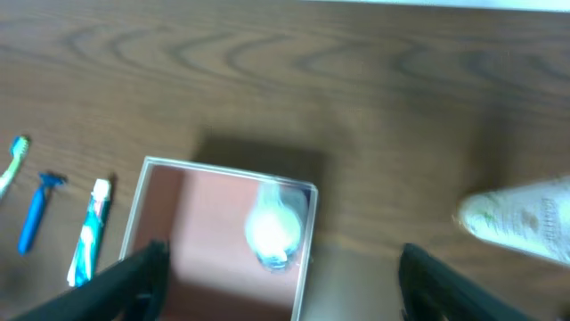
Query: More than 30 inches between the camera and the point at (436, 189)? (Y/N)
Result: N
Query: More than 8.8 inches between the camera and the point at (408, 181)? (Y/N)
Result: Y
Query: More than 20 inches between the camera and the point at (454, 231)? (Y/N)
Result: N
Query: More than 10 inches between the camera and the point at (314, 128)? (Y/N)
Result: Y
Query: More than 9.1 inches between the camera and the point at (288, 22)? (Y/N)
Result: Y
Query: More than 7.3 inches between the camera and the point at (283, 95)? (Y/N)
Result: Y
